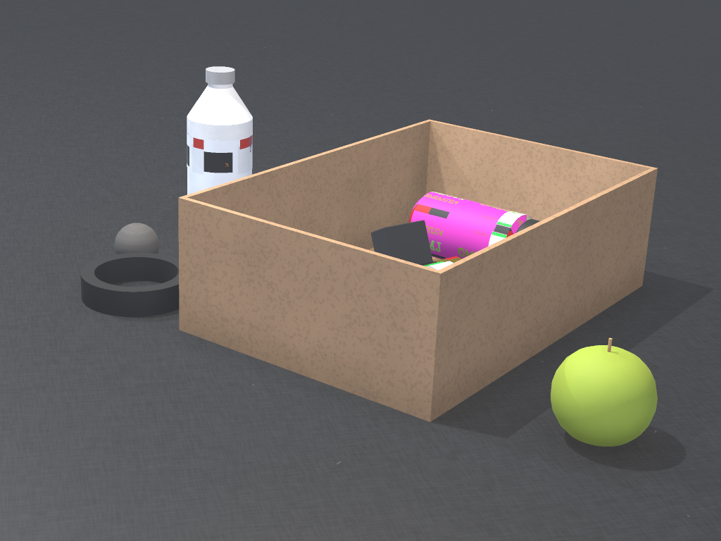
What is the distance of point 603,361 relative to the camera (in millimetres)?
910

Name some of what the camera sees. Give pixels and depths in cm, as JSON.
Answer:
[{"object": "ball", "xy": [136, 239], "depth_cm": 121.4}, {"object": "bottle", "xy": [218, 134], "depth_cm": 131.0}]

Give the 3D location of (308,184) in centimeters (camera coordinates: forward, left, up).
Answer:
(119.4, 4.9, 8.0)

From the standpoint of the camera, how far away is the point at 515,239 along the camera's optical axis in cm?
100.2

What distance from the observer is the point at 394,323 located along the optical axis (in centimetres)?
95.6

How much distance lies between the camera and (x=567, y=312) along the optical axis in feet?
3.674

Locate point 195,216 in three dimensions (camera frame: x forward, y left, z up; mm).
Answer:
(1053, 137, 45)

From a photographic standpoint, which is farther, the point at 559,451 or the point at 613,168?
the point at 613,168

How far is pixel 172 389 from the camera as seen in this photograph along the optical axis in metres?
0.994

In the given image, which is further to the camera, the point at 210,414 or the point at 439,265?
the point at 439,265

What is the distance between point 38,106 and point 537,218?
84.5cm

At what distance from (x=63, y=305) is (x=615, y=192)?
0.504 metres

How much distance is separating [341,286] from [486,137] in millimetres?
389

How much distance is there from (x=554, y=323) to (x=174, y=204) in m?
0.510

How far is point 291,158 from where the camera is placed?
162.4 cm

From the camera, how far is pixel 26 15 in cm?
249.3

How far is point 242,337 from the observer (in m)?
1.057

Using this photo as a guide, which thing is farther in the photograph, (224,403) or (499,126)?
(499,126)
